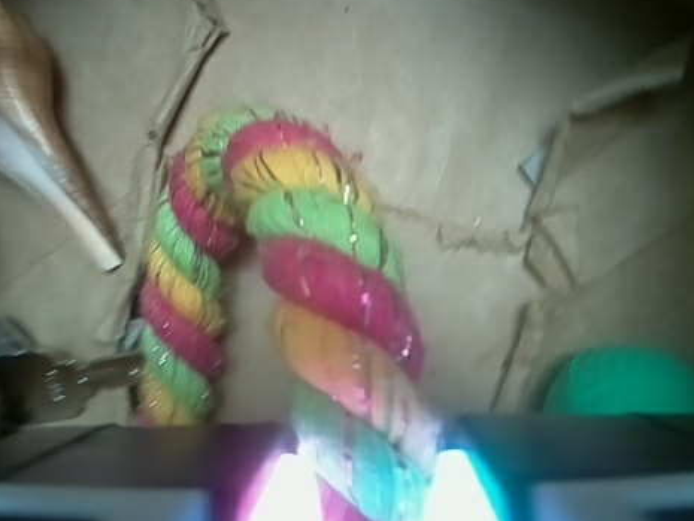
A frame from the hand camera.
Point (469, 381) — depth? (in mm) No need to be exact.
130 millimeters
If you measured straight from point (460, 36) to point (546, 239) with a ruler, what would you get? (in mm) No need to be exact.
62 millimeters
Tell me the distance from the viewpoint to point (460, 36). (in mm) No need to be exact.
138 millimeters
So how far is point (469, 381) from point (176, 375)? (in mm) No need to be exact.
76 millimeters
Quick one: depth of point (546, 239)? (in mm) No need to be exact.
133 millimeters
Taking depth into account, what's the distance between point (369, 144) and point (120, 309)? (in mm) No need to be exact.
81 millimeters
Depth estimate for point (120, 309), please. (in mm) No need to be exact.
131 millimeters
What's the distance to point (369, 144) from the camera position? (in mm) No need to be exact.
136 millimeters
